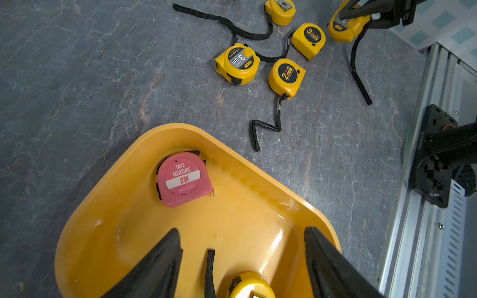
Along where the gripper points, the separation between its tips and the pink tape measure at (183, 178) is 0.101 m.
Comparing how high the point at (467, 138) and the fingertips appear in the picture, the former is higher.
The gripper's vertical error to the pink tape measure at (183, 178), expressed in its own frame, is 0.037 m down.
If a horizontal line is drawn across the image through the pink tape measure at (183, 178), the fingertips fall below it.
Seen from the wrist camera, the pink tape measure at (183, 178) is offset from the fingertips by 0.070 m to the left.
